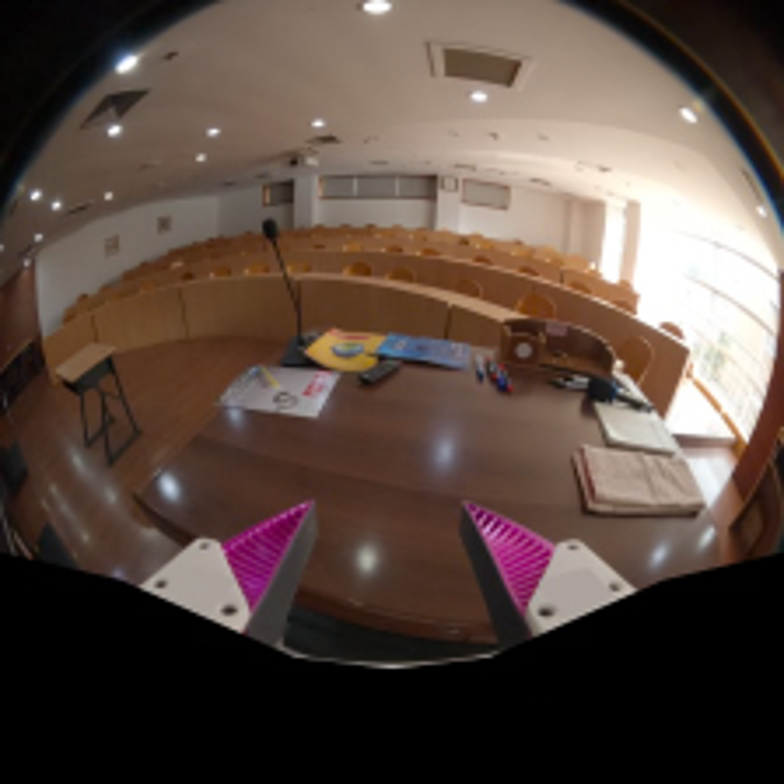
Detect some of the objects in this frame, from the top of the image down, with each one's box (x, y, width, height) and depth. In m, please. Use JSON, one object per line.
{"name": "black gooseneck microphone", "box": [262, 217, 53, 151], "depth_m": 0.863}
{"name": "wooden chair", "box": [385, 266, 31, 18], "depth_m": 3.263}
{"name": "wooden chair", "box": [455, 280, 28, 18], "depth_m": 2.784}
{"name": "wooden chair", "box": [514, 290, 42, 28], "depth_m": 2.590}
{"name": "wooden desk organizer", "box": [500, 318, 116, 60], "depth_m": 0.937}
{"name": "yellow book", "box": [304, 329, 81, 42], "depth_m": 0.922}
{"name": "blue book", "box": [374, 332, 98, 36], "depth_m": 0.959}
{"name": "wooden chair", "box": [612, 336, 42, 49], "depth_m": 1.810}
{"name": "black remote control", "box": [357, 360, 45, 25], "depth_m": 0.814}
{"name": "white notebook", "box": [595, 402, 84, 53], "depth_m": 0.616}

